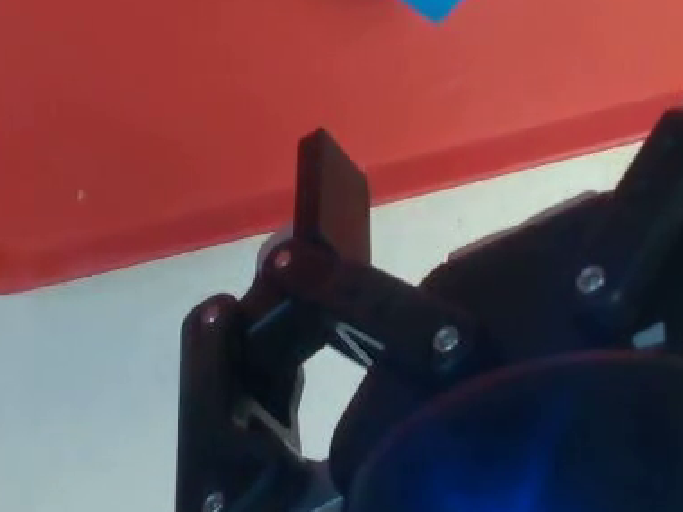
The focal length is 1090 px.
Prompt: Does point (263, 175) appear deeper in the image than point (6, 475)?
Options: No | Yes
Response: No

Prompt: At what distance from the camera does point (92, 509) appear?
Options: 52.3 cm | 27.3 cm | 100.4 cm
Response: 52.3 cm

Prompt: Give the depth of point (44, 196) relative to the camera.
Options: 64.8 cm | 99.5 cm | 42.2 cm
Response: 42.2 cm

Prompt: Could you work out the distance between point (92, 509) and point (277, 45)?
Options: 74.9 cm | 43.6 cm | 25.4 cm | 128.5 cm
Response: 25.4 cm

